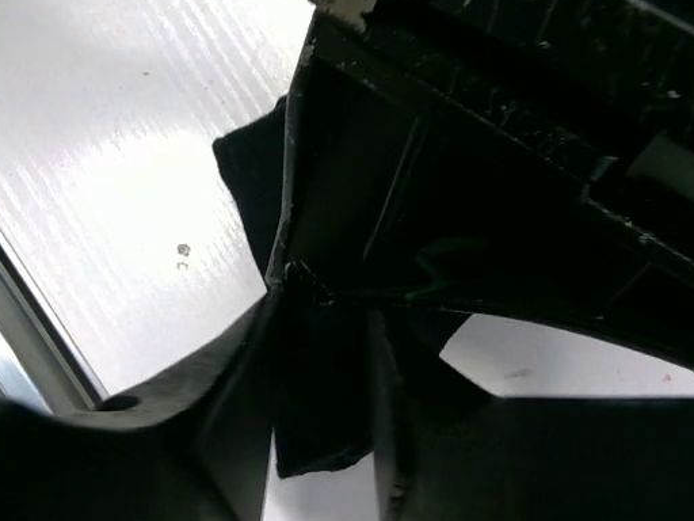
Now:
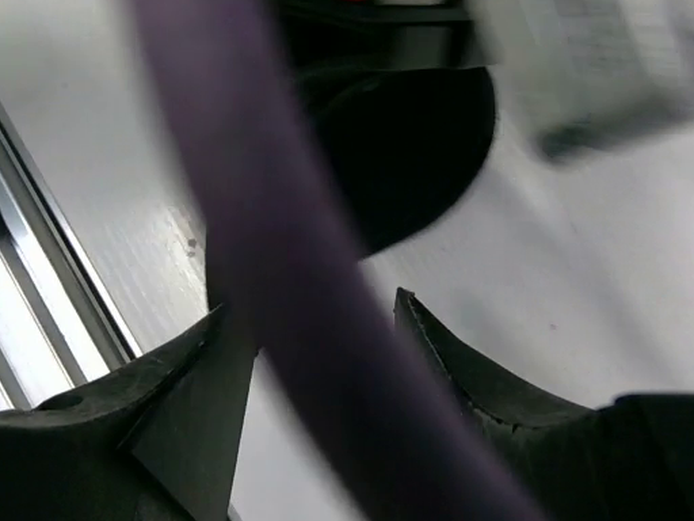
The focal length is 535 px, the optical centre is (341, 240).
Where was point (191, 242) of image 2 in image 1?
[182, 248]
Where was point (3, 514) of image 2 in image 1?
on the gripper
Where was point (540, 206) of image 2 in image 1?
hidden
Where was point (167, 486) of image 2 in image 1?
on the gripper
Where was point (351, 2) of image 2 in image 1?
moved
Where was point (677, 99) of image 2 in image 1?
moved
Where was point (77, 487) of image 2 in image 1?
on the gripper
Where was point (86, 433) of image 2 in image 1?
on the gripper
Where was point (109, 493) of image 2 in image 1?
on the gripper
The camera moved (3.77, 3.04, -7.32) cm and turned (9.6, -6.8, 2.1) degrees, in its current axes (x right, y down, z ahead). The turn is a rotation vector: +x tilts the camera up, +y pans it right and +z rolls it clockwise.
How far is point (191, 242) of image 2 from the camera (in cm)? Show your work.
Same point in image 1: (182, 248)
Lens distortion: small
With the camera's turn undone = (182, 248) rotated by (-9.6, 6.8, -2.1) degrees = (249, 342)
Parallax in y = 342 - 242 = 100 px
Pixels from centre = 342 - 240 = 102 px
Depth = (focal length * move down - pixels from centre * move ahead) / parallax = (535 * 3.04 - 102 * (-7.32)) / 100 = (1626.4 - (-746.64)) / 100 = 2373.04 / 100 = 23.7 cm
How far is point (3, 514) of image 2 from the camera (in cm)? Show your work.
Same point in image 1: it moves with the camera, so can't triangulate
Estimated depth: about 4.7 cm
